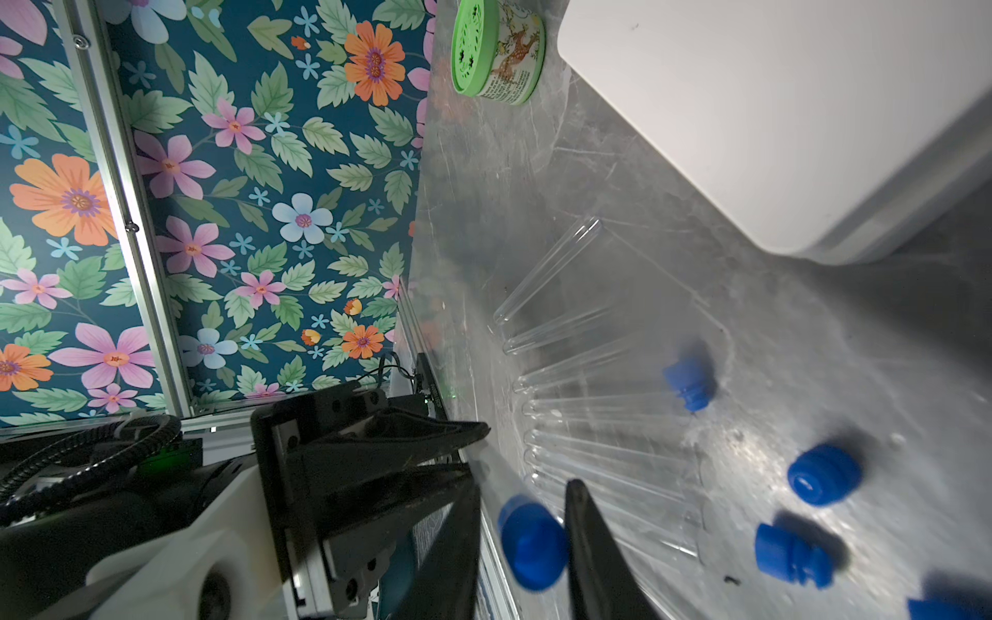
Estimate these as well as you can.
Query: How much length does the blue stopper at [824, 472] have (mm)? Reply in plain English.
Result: The actual length of the blue stopper at [824, 472] is close to 20 millimetres.
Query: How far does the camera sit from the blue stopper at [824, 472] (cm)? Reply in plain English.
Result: The blue stopper at [824, 472] lies at roughly 10.9 centimetres from the camera.
